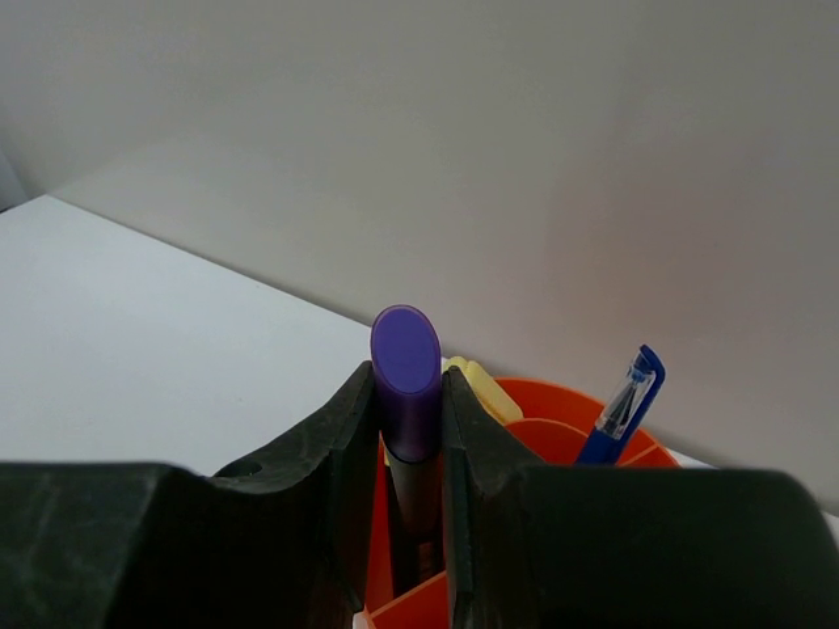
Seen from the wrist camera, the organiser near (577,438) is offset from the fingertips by 6.4 centimetres right.
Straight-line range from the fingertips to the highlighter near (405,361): 2.5 centimetres.
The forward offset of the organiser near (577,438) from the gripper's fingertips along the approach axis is 1.2 centimetres.
